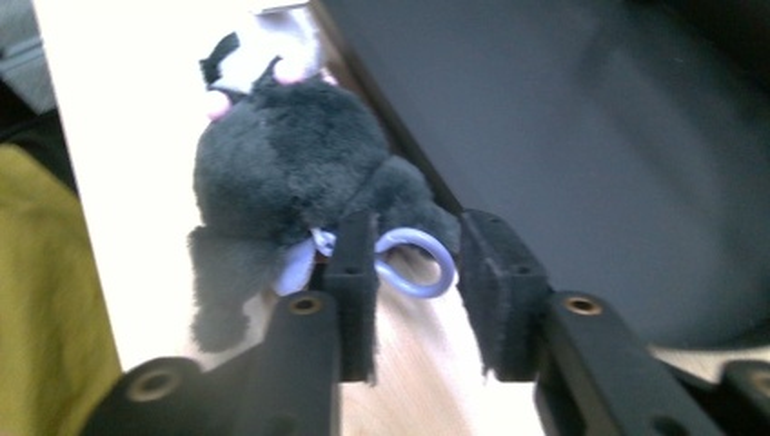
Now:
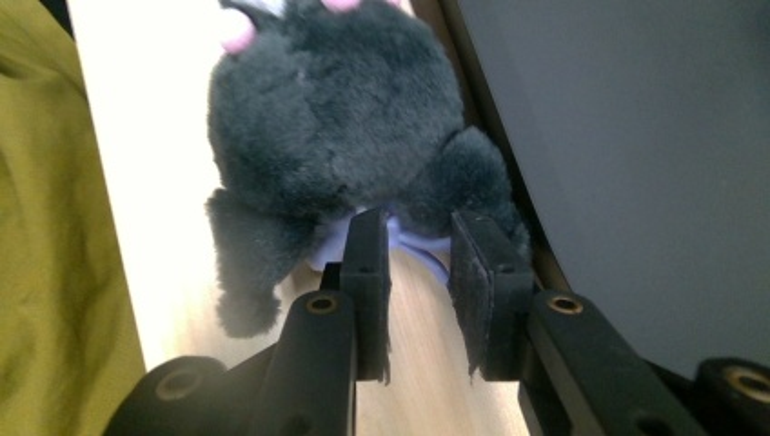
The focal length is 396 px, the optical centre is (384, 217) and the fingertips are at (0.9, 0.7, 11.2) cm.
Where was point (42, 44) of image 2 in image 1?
[22, 183]
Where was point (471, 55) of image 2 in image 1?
[393, 112]
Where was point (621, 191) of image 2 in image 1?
[525, 193]
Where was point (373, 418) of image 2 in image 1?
[359, 421]
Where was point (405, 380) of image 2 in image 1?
[391, 383]
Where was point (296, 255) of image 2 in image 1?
[262, 269]
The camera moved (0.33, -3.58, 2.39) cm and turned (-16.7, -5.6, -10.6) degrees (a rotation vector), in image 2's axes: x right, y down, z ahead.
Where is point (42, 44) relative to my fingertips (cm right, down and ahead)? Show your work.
Match in image 1: (22, 183)
Lens distortion: small
Without the rotation = (22, 183) rotated by (16.7, 5.6, 10.6) degrees = (81, 3)
Shift in y = 3 - 44 = -41 px
Pixels from centre = 3 - 217 = -214 px
Depth = (focal length · move down - pixels from centre · move ahead) / shift = (396 · (-3.58) - (-214) · 2.39) / (-41) = (-1417.68 - (-511.46)) / (-41) = -906.22 / (-41) = 22.1 cm
Right of the camera ≈ -19.2 cm
Down from the camera ≈ -9.8 cm
Offset = (right, down, depth) - fingertips = (-19.2, -9.8, 22.1) - (0.9, 0.7, 11.2) = (-20.1, -10.5, 10.9) cm
Between the fingers? no
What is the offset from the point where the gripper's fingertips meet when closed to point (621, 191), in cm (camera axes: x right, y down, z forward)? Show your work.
Match in image 1: (525, 193)
Lens distortion: small
Without the rotation = (525, 193) rotated by (16.7, 5.6, 10.6) degrees = (593, 102)
Shift in y = 102 - 191 = -89 px
Pixels from centre = 102 - 217 = -115 px
Depth = (focal length · move down - pixels from centre · move ahead) / shift = (396 · (-3.58) - (-115) · 2.39) / (-89) = (-1417.68 - (-274.85)) / (-89) = -1142.83 / (-89) = 12.8 cm
Right of the camera = (x - centre x) · depth / focal length = (621 - 384) · 12.8 / 396 = 7.7 cm
Down from the camera = (y - centre y) · depth / focal length = (191 - 217) · 12.8 / 396 = -0.8 cm
Offset = (right, down, depth) - fingertips = (7.7, -0.8, 12.8) - (0.9, 0.7, 11.2) = (6.8, -1.5, 1.6) cm
Between the fingers? no
